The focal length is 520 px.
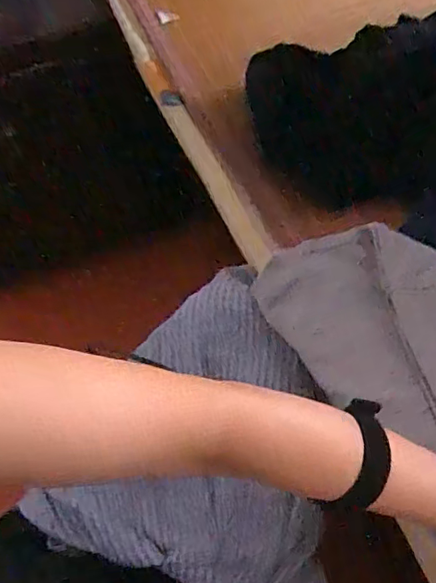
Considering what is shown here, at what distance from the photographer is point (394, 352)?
1.570ft

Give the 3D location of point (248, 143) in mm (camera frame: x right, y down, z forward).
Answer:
(64, -234, 938)

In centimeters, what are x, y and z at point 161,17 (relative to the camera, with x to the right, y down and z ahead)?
(-7.9, -44.2, 100.6)

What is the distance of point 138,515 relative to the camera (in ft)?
1.615

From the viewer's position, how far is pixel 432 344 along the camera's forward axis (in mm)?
470

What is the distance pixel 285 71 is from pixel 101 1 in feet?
1.453

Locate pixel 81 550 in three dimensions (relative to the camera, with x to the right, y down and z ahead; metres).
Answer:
(-0.130, 0.256, 0.489)

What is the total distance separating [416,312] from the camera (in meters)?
0.490

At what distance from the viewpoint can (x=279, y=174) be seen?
0.983 m

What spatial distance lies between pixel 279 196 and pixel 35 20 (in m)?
0.619

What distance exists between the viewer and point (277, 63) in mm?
817

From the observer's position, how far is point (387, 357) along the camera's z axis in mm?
478

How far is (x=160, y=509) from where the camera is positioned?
493 mm

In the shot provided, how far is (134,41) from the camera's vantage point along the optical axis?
106.3cm
